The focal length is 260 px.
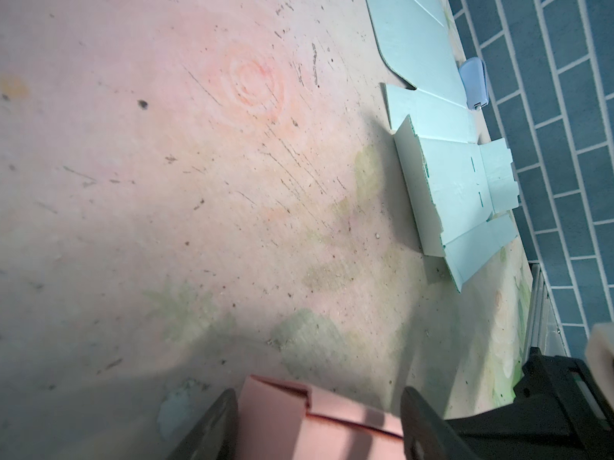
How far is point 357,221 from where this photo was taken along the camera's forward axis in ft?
0.567

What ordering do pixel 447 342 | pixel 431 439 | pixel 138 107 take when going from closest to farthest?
pixel 431 439 → pixel 138 107 → pixel 447 342

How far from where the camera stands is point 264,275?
0.399ft

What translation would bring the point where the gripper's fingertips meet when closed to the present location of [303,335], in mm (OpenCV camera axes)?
(-5, -8, 38)

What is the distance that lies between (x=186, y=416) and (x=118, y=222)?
69 millimetres

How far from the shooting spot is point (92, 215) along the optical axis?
0.089 meters

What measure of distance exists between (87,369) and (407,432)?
0.102 metres

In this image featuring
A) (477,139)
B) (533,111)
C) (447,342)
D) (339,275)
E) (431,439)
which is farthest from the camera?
(533,111)

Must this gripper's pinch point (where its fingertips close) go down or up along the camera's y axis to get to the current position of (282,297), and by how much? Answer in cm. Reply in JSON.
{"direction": "up", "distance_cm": 2.7}

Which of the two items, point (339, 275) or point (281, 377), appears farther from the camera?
point (339, 275)

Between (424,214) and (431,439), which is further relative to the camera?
(424,214)

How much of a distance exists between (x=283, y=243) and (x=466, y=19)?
569 mm

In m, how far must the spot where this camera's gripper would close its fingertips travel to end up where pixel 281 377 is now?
0.031

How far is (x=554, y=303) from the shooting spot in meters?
0.540

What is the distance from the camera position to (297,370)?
121mm

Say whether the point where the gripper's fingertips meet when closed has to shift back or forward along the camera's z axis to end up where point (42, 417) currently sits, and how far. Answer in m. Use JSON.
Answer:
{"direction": "back", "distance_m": 0.019}

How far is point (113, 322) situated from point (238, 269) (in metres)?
0.046

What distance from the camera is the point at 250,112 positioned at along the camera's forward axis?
13.7 cm

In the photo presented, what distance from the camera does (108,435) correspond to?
77 millimetres

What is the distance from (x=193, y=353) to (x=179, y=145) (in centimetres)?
7.7

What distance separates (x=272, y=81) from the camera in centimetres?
15.0

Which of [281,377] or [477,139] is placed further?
[477,139]

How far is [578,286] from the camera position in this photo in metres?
0.501

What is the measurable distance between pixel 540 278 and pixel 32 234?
0.733m

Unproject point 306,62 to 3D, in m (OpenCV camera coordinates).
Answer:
(0.000, -0.098, 0.172)

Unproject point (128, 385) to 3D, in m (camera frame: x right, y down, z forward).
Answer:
(-0.058, 0.047, 0.083)

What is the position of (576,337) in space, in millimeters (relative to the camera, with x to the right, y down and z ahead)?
(605, 224, 534)
